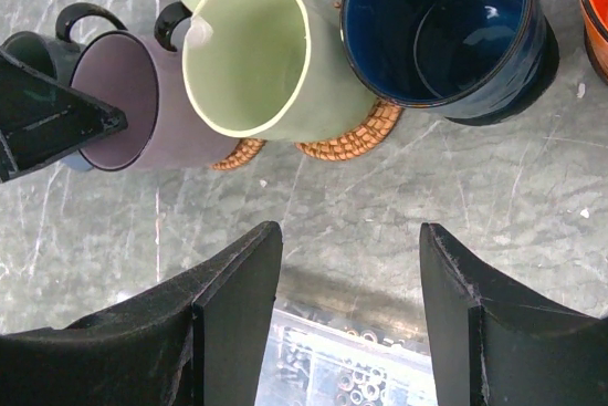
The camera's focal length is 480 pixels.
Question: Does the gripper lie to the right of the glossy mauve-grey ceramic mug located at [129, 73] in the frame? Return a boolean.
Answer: true

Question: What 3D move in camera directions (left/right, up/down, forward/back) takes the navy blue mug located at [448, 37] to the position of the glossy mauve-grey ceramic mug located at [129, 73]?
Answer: left by 21.2 cm / down by 1.4 cm / forward by 3.9 cm

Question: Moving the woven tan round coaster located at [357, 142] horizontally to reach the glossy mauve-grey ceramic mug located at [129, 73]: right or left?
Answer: left

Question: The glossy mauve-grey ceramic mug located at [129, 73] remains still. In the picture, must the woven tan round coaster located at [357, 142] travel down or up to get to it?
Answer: up

